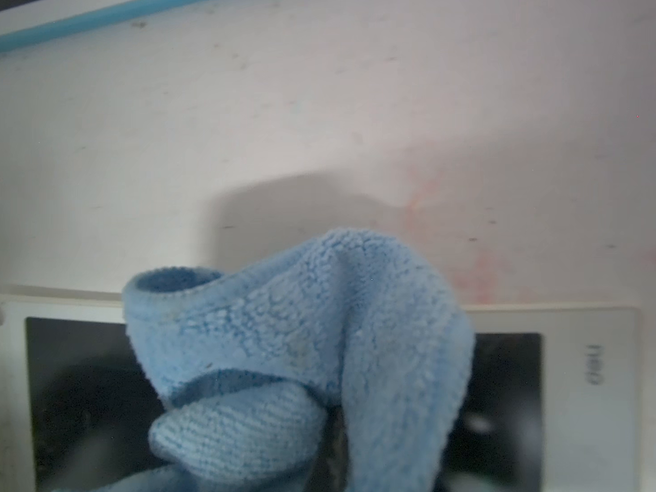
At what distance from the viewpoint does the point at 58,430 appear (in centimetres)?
14.1

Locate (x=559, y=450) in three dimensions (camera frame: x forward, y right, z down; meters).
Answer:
(0.087, 0.073, 0.060)

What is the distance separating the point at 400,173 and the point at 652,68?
2.97 inches

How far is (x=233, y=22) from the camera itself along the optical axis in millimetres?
113

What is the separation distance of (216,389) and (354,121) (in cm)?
9.0

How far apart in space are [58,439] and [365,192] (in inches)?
6.52

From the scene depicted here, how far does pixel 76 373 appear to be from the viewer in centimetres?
13.8

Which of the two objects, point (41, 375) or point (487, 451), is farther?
point (41, 375)

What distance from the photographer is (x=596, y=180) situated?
8.3 cm

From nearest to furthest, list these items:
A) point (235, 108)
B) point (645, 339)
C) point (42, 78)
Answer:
1. point (645, 339)
2. point (235, 108)
3. point (42, 78)

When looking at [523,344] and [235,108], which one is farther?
[235,108]

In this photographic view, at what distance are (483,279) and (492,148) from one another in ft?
0.126

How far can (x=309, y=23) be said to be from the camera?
0.345ft

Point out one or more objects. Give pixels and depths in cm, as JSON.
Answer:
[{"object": "light blue cloth", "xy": [296, 356], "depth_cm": 8.6}]

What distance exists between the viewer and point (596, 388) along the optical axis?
84mm

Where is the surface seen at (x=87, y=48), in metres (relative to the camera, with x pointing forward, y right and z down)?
(0.131, -0.095, -0.073)

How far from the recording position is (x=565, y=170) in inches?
3.34

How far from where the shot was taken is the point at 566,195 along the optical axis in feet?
0.279
